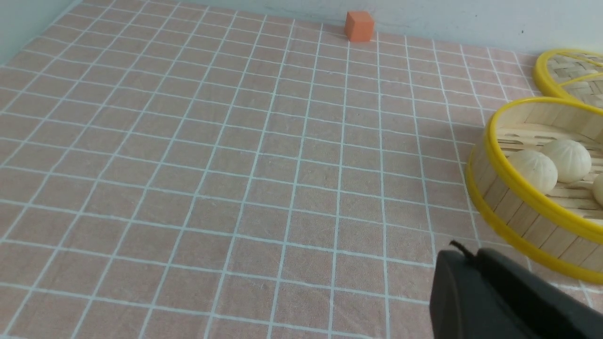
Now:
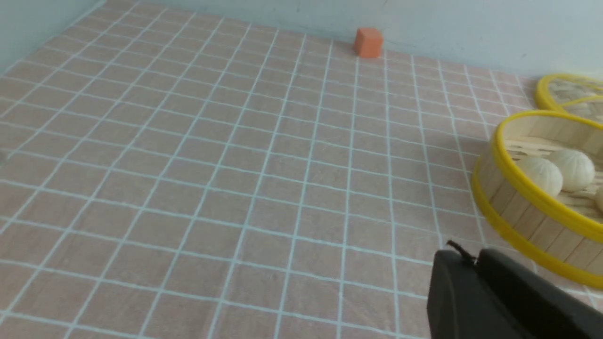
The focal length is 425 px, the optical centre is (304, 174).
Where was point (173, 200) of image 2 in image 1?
[162, 211]
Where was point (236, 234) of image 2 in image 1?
[226, 243]
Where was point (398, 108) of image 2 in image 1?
[391, 97]
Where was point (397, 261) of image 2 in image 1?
[389, 263]
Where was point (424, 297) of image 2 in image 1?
[415, 301]
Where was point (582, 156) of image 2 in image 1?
[578, 146]
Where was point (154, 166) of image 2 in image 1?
[142, 174]
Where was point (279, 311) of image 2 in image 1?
[269, 323]
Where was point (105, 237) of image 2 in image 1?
[94, 253]
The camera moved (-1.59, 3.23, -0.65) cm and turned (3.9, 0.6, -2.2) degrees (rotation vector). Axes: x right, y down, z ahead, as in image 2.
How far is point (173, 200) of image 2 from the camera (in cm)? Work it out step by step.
In image 1: (162, 211)
Lens distortion: small
Without the rotation = (162, 211) rotated by (-3.9, -0.6, 2.2) degrees = (154, 235)
Shift in y = 235 - 200 = 35 px
Pixels from centre = 235 - 174 = 61 px
Depth = (focal length · move down - pixels from centre · move ahead) / shift = (425 · 3.23 - 61 · (-0.65)) / 35 = (1372.75 - (-39.65)) / 35 = 1412.4 / 35 = 40.4 cm
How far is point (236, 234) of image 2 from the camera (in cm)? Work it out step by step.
In image 1: (226, 243)
Lens distortion: small
Without the rotation = (226, 243) rotated by (-3.9, -0.6, 2.2) degrees = (217, 270)
Shift in y = 270 - 234 = 36 px
Pixels from centre = 270 - 174 = 96 px
Depth = (focal length · move down - pixels from centre · move ahead) / shift = (425 · 3.23 - 96 · (-0.65)) / 36 = (1372.75 - (-62.4)) / 36 = 1435.15 / 36 = 39.9 cm
